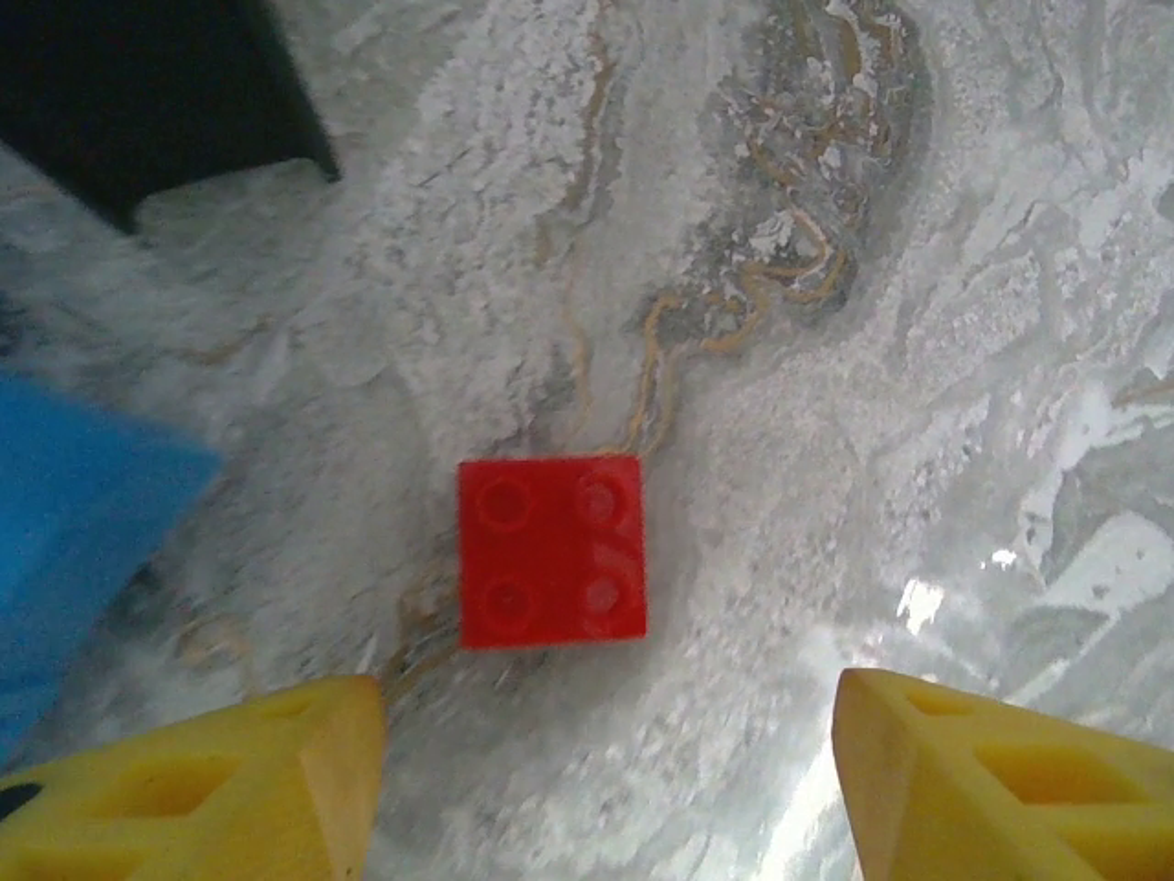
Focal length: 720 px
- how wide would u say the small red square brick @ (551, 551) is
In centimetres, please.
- The breadth of the small red square brick @ (551, 551) is about 3.1 cm.
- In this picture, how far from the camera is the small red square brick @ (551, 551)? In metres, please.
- In this image, the depth of the small red square brick @ (551, 551) is roughly 0.121 m.
